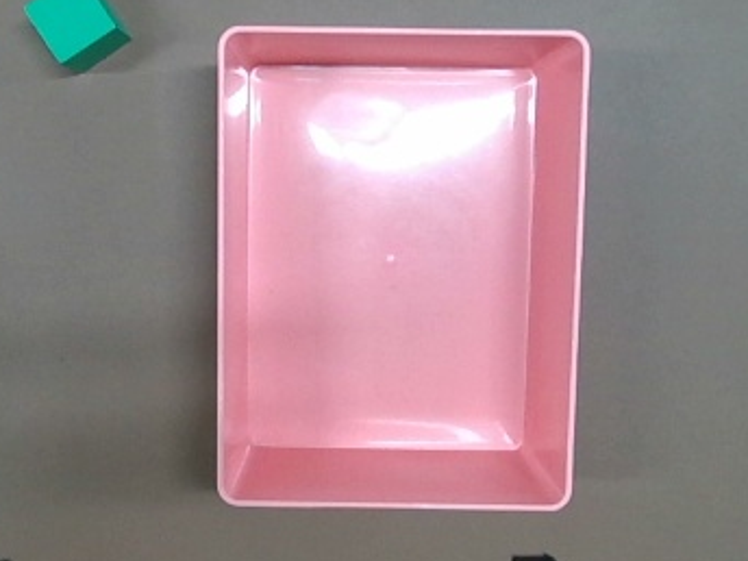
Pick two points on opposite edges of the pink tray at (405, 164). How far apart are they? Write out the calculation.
Real size ≈ 32.5 cm
Edge pixels: (398, 505), (404, 31)
Size in pixels = √((404 − 398)² + (505 − 31)²) = 474 px
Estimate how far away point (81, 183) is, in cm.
65.2
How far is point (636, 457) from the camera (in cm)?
66.4
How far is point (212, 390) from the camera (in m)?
0.668
